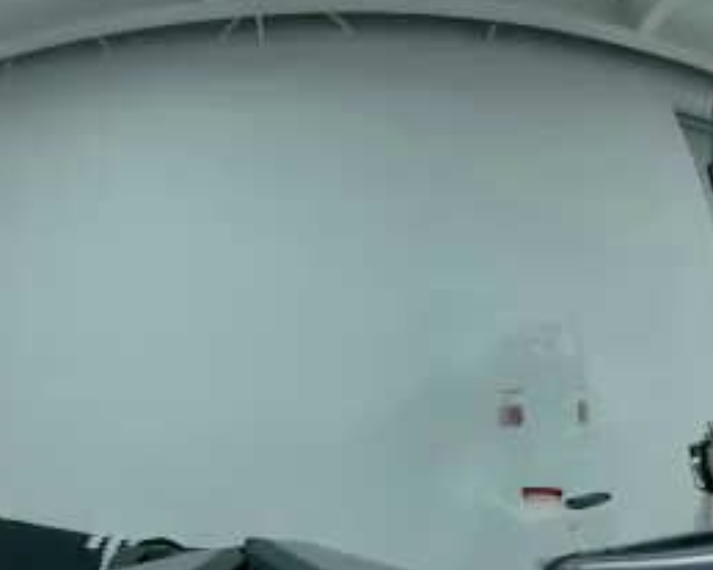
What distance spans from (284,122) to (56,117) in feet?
3.393

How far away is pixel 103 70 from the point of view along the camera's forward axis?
5.246 ft

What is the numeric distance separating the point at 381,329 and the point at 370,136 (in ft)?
2.485

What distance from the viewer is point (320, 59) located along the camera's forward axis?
1.721 metres

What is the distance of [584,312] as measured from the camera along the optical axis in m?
1.504

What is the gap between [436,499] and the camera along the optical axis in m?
1.228

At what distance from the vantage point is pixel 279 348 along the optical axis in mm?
1311

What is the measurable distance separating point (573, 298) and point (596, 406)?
0.387m

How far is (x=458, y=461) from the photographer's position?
4.186ft

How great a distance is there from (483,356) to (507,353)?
0.530ft

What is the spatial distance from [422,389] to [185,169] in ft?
3.829

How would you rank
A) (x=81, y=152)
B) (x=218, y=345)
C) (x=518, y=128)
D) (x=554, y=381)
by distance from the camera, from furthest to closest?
1. (x=518, y=128)
2. (x=81, y=152)
3. (x=218, y=345)
4. (x=554, y=381)

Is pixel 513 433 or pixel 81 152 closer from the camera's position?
pixel 513 433

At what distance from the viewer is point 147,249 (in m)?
1.356

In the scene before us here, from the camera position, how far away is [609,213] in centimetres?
166.1

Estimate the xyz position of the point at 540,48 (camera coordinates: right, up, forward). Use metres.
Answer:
(0.927, 1.147, 1.926)

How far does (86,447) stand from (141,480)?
227 mm

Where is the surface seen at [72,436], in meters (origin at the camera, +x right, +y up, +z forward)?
(-0.930, -0.500, 1.111)

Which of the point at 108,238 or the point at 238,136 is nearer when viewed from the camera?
the point at 108,238

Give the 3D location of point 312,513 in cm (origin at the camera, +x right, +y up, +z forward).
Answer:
(-11.3, -70.1, 116.2)

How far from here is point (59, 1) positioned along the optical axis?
146.2 cm

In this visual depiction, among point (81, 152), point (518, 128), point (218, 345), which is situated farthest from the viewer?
point (518, 128)
